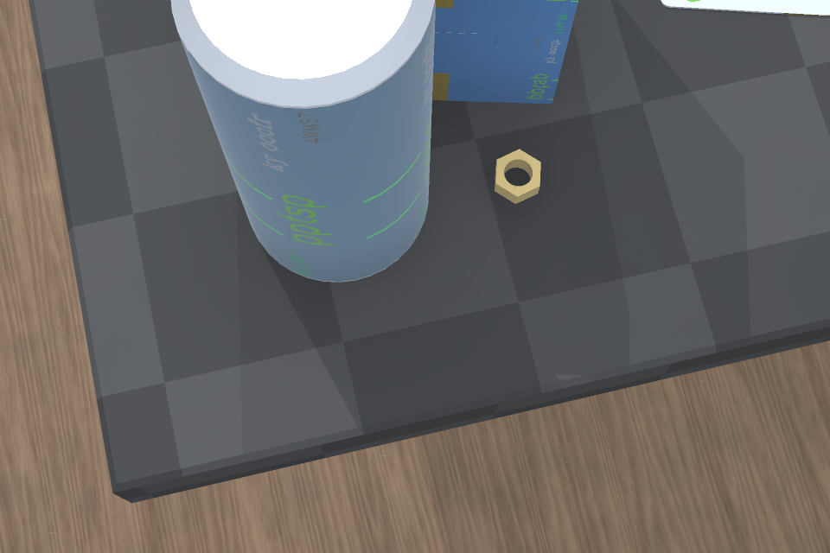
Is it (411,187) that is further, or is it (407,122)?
(411,187)

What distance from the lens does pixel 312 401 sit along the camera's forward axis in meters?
0.371

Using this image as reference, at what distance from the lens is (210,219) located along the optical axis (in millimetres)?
386

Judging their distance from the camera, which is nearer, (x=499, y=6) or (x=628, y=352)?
(x=499, y=6)

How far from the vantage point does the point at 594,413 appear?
1.311 m

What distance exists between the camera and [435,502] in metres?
1.286

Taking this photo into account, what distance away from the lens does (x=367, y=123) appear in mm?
272

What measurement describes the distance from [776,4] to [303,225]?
17.3cm

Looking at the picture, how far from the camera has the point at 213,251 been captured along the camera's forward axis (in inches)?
15.08

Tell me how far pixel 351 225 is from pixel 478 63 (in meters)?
0.071

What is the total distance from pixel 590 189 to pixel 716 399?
38.21 inches

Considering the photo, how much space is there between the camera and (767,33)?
40.2 centimetres

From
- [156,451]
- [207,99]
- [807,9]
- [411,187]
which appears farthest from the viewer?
[807,9]

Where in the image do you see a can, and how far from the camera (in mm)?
(321, 122), 263 mm

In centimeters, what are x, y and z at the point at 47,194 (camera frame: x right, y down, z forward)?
(-38.2, -8.5, 137.2)

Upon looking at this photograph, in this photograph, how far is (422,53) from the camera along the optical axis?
26.6cm

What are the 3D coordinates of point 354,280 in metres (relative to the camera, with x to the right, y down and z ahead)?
(-0.017, 0.001, 0.376)
